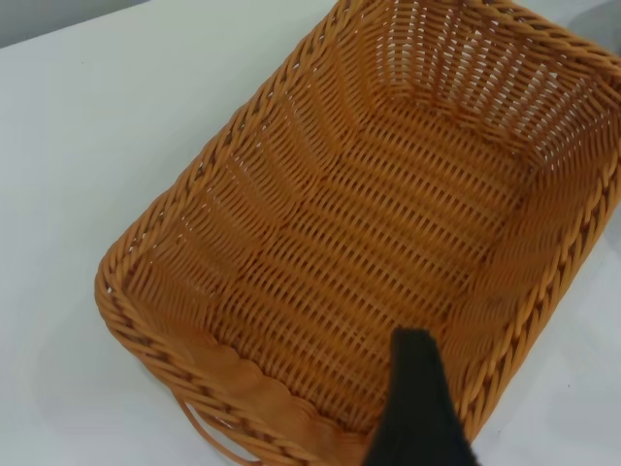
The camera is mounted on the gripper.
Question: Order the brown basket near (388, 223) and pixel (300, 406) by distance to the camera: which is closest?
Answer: pixel (300, 406)

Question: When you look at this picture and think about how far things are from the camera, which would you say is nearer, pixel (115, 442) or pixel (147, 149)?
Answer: pixel (115, 442)

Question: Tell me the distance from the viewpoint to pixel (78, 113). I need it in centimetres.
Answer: 52.9 centimeters

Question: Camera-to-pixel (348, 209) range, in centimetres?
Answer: 46.3 centimeters

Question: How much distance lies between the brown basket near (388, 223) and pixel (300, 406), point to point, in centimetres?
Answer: 15.3 centimeters

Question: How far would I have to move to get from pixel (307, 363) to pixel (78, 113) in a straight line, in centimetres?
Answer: 30.8 centimeters

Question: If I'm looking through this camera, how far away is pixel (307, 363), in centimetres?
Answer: 41.1 centimeters

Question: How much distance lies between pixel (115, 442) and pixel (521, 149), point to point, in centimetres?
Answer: 36.1 centimeters

